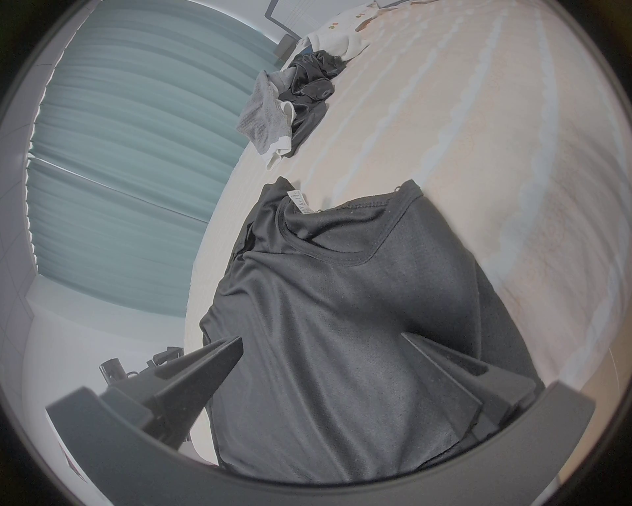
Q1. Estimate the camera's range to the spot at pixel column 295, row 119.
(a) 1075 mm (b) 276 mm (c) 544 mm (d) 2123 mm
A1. b

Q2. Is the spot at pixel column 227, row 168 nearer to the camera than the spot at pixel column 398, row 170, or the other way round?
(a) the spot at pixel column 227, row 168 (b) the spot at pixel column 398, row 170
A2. b

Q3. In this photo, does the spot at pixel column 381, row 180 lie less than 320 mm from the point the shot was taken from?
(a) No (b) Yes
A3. b

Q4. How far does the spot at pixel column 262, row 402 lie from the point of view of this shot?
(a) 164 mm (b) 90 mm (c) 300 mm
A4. a

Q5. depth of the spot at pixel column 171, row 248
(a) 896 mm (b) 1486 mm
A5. b

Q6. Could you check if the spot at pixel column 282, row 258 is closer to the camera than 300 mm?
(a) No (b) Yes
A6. b

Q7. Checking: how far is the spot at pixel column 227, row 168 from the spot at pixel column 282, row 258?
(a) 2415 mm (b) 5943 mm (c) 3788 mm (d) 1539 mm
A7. d

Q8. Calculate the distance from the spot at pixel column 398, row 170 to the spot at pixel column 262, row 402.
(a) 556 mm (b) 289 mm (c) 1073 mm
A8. b

